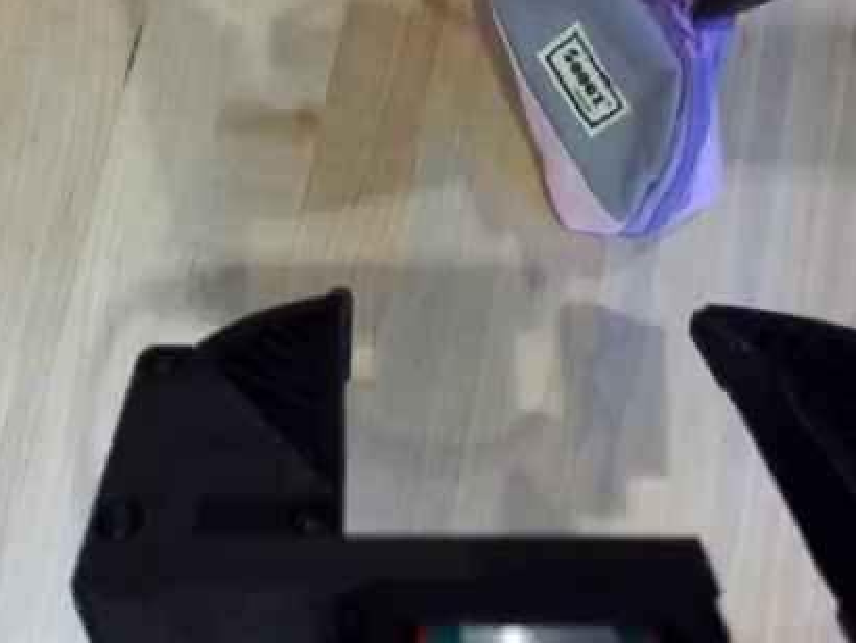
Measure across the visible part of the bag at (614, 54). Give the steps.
True size ≈ 8.4 cm
Endpoints: (512, 68), (727, 40)
Apparent size = sqrt((727 - 512)^2 + (68 - 40)^2) = 217 px
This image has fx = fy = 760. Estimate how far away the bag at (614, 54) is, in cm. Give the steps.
Depth = focal length * true size / apparent size = 760 * 8.4 / 217 = 29.4 cm
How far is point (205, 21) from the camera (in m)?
0.349
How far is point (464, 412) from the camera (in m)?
0.330
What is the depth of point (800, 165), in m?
0.344
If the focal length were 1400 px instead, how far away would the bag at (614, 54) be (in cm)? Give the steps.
Depth = focal length * true size / apparent size = 1400 * 8.4 / 217 = 54.2 cm
